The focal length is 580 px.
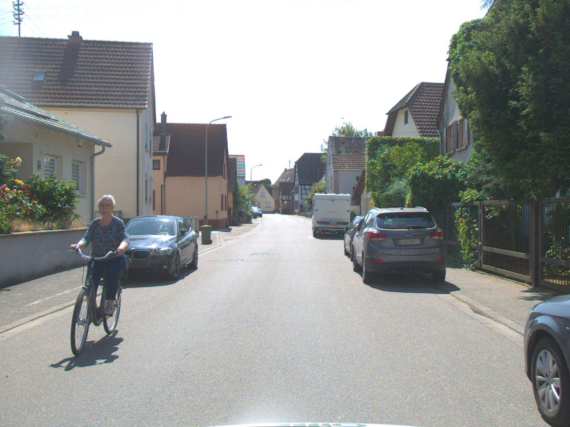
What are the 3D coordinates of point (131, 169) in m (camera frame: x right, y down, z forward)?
(-7.89, -2.14, 29.58)

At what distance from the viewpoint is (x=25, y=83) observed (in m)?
29.8

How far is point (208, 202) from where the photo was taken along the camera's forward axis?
1939 inches

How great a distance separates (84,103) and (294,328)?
81.1ft

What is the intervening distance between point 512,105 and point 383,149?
16296mm

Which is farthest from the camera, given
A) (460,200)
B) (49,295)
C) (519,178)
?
(460,200)

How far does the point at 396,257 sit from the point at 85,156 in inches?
609

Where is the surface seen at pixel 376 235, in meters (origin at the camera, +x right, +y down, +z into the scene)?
(2.02, 0.45, 12.65)

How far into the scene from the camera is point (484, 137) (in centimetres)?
1151

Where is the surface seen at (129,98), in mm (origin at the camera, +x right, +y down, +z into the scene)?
(-8093, -5700, 29931)

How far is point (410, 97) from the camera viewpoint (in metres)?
38.1

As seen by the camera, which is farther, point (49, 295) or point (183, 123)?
point (183, 123)

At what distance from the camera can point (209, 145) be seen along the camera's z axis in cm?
5109

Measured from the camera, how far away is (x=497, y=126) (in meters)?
10.2

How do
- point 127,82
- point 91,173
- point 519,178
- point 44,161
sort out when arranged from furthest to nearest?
point 127,82
point 91,173
point 44,161
point 519,178

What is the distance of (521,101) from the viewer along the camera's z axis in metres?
10.3

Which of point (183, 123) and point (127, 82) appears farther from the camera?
point (183, 123)

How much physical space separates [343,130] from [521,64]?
211ft

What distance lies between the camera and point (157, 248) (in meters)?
13.4

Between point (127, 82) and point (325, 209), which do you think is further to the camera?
point (325, 209)

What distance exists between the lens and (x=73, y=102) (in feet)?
95.7

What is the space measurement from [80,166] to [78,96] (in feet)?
25.2

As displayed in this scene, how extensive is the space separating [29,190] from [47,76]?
670 inches
